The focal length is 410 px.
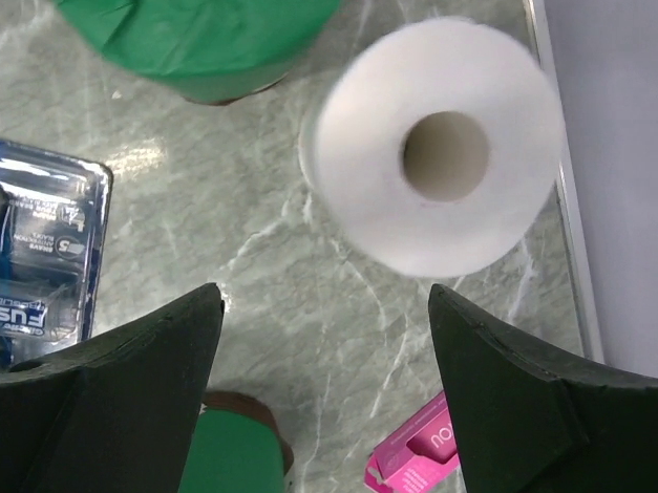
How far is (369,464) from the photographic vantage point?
1.158ft

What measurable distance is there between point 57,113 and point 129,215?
0.239 ft

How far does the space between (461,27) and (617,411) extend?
0.153 meters

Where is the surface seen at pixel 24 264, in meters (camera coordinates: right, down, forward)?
(-0.198, 0.012, 0.270)

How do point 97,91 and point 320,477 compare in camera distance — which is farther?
point 320,477

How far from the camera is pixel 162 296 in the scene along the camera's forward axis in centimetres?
29.4

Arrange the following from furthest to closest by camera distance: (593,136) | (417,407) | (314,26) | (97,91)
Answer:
(417,407) > (593,136) > (97,91) > (314,26)

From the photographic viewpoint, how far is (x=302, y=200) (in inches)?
11.27

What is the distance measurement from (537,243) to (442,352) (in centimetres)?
23.2

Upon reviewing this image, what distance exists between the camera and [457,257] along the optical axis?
7.28 inches

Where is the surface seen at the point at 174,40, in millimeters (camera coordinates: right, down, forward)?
(-57, -76, 152)

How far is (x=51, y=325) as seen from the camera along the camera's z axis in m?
0.266

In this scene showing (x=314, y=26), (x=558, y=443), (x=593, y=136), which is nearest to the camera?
(x=558, y=443)

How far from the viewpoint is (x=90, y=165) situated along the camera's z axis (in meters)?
0.261

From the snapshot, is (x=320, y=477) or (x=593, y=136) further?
(x=320, y=477)

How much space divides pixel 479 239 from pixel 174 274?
8.12 inches

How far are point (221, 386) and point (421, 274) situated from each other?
0.207m

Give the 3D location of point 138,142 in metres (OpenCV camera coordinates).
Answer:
(-0.121, -0.066, 0.263)

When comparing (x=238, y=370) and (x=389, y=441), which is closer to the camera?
(x=238, y=370)

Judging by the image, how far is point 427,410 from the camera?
34.4 centimetres

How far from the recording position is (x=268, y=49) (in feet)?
0.517

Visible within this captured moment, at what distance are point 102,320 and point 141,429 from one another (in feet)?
0.773

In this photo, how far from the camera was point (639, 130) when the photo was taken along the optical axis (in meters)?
0.272
